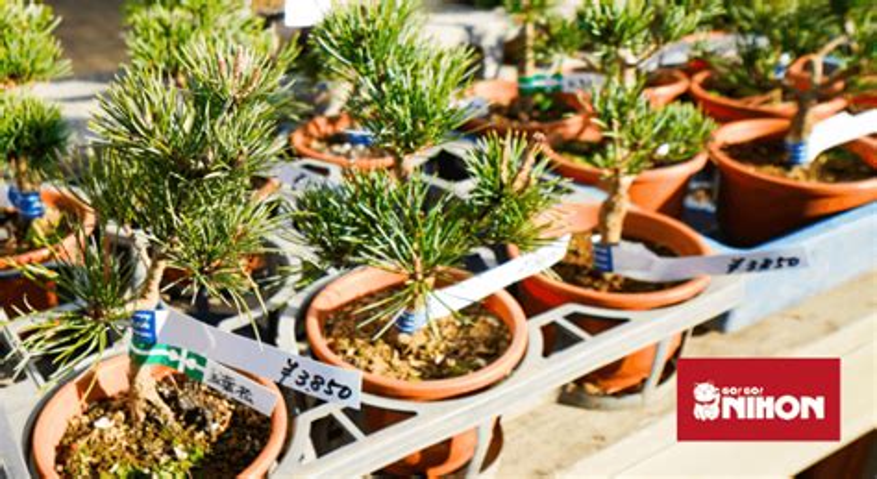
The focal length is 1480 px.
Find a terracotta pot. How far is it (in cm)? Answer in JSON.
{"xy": [567, 293], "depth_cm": 86.9}
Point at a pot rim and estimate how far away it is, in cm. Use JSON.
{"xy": [430, 383], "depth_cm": 78.3}
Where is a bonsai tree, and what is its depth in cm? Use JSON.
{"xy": [187, 174], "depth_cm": 69.7}
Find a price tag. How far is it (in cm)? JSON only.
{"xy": [261, 359], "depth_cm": 74.4}
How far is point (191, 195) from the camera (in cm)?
69.6
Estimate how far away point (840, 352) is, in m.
0.950
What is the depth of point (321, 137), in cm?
111.4
